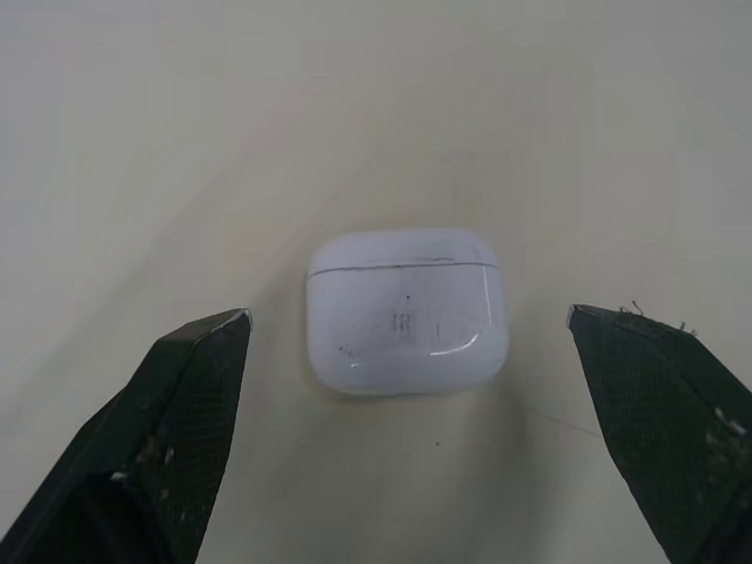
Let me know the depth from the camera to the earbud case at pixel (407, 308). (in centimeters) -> Depth: 10.4 cm.
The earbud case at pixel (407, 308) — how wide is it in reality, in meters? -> It's about 0.047 m across.
